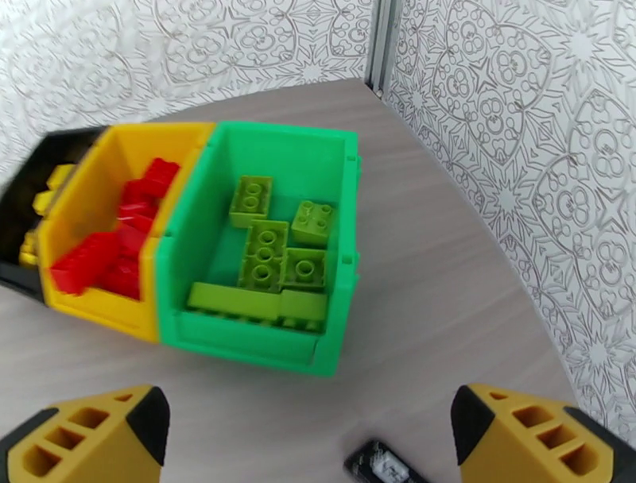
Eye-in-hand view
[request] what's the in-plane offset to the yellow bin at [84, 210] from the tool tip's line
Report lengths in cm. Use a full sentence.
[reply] The sideways and vertical offset from the gripper's axis to the yellow bin at [84, 210] is 21 cm left and 0 cm up.
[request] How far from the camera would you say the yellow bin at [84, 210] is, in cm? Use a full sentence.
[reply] Seen from the camera, the yellow bin at [84, 210] lies at a depth of 24 cm.
